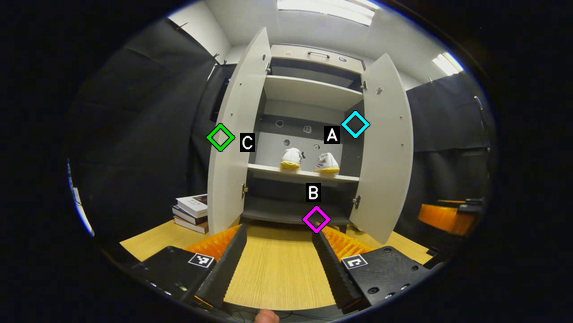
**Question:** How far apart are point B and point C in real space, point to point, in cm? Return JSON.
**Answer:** {"answer_cm": 47.1}

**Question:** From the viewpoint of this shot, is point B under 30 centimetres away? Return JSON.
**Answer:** {"answer": false}

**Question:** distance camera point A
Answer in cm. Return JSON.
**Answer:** {"answer_cm": 61.4}

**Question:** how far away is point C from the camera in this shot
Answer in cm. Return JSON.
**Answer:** {"answer_cm": 26.2}

